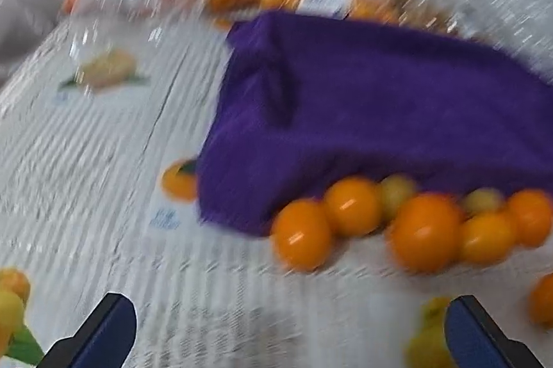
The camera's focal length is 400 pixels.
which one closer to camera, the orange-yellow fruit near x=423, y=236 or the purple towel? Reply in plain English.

Checking the orange-yellow fruit near x=423, y=236 against the purple towel, the one with less depth is the orange-yellow fruit.

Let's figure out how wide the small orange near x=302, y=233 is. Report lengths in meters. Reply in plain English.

The small orange near x=302, y=233 is approximately 0.030 m in width.

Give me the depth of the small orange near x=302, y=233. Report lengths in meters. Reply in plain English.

The camera sees the small orange near x=302, y=233 at a depth of 0.191 m.

